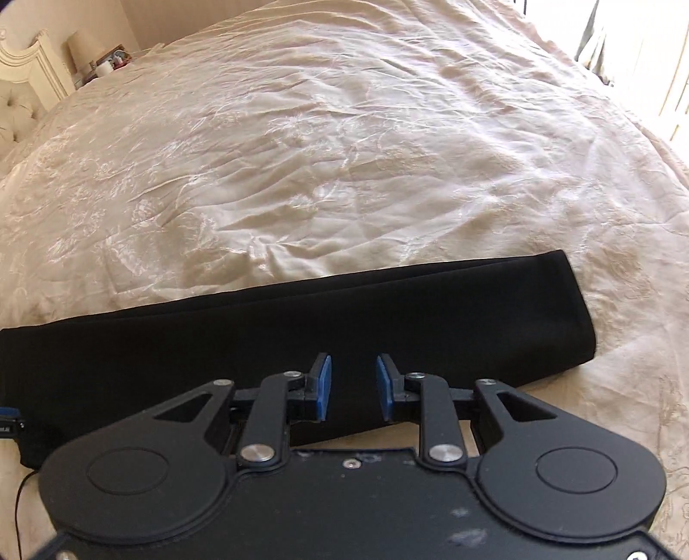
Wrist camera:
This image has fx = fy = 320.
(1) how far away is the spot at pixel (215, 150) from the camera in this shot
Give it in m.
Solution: Approximately 0.383 m.
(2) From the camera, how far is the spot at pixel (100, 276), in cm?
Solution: Approximately 30.2 cm.
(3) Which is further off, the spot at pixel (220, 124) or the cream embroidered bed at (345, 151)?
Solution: The spot at pixel (220, 124).
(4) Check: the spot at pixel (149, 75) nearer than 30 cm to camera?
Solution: No.
